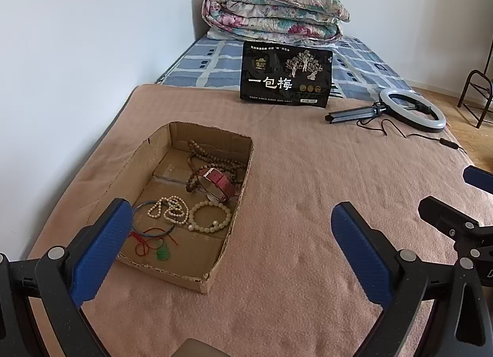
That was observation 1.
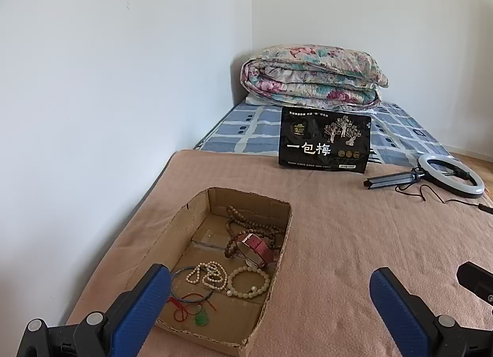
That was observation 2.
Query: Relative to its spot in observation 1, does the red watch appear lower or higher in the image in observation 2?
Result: lower
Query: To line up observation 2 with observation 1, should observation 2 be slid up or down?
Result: up
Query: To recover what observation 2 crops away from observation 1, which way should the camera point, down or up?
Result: down
